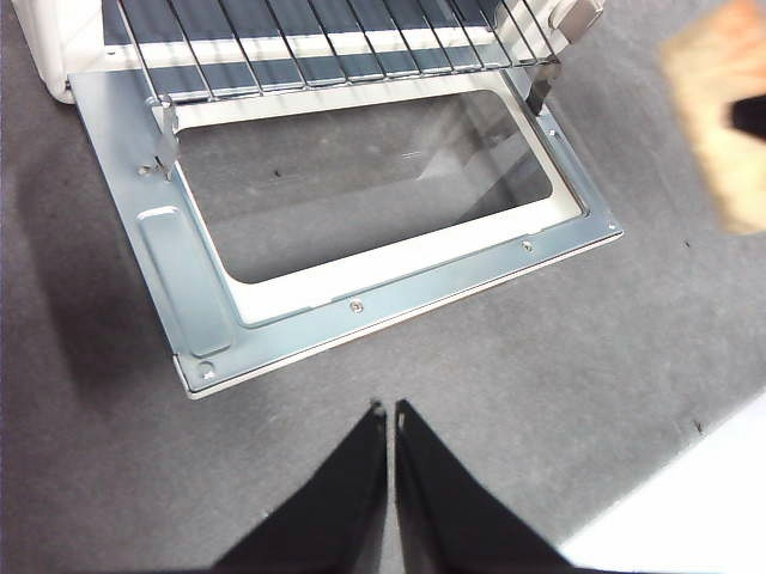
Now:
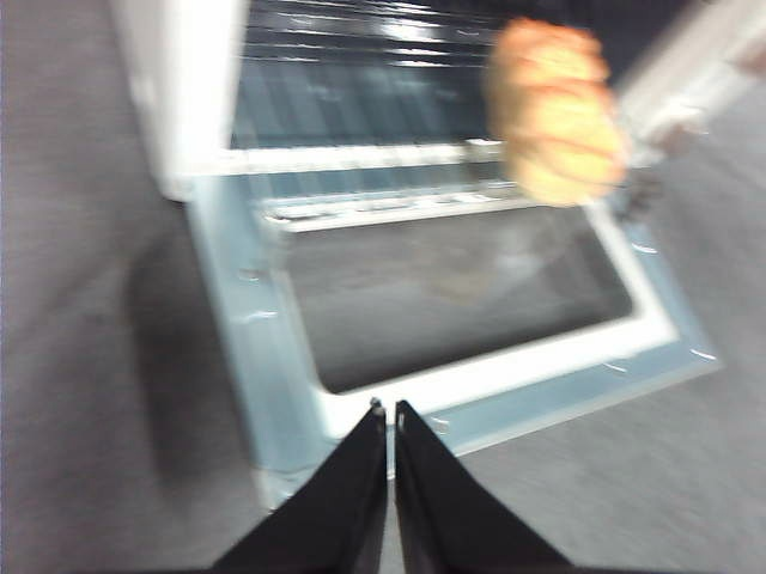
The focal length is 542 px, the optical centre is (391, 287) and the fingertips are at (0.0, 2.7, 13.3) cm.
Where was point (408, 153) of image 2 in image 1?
[312, 44]
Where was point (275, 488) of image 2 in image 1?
[190, 371]
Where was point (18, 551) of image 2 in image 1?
out of view
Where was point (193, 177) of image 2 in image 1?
[79, 72]
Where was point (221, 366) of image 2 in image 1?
[129, 270]
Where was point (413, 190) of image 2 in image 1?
[318, 81]
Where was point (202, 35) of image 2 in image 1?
out of view
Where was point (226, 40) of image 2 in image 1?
out of view
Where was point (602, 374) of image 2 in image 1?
[513, 250]
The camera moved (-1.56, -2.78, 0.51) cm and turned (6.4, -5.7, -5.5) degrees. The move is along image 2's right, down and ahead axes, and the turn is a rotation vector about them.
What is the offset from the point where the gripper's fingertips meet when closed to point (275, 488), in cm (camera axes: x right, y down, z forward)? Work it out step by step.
In image 1: (190, 371)
Lens distortion: small
With the camera's turn undone = (190, 371) rotated by (-6.4, 5.7, 5.5) degrees = (236, 413)
Shift in y = 413 - 488 = -75 px
Pixels from centre = 413 - 287 = 126 px
Depth = (focal length * move down - pixels from centre * move ahead) / shift = (542 * (-2.78) - 126 * 0.51) / (-75) = (-1506.76 - 64.26) / (-75) = -1571.02 / (-75) = 20.9 cm
Right of the camera = (x - centre x) * depth / focal length = (275 - 391) * 20.9 / 542 = -4.5 cm
Down from the camera = (y - centre y) * depth / focal length = (488 - 287) * 20.9 / 542 = 7.8 cm
From the fingertips = (right, down, depth) - fingertips = (-4.5, 7.8, 20.9) - (0.0, 2.7, 13.3) = (-4.5, 5.1, 7.6) cm
Is that point where the fingertips would close? no
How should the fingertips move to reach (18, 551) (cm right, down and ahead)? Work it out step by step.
In image 1: out of view, so can't triangulate
Estimated depth: about 21.2 cm
Right of the camera = (x - centre x) * depth / focal length = (18 - 391) * 21.2 / 542 = -14.6 cm
Down from the camera = (y - centre y) * depth / focal length = (551 - 287) * 21.2 / 542 = 10.3 cm
From the fingertips = (right, down, depth) - fingertips = (-14.6, 10.3, 21.2) - (0.0, 2.7, 13.3) = (-14.6, 7.6, 7.9) cm
Is that point where the fingertips would close? no
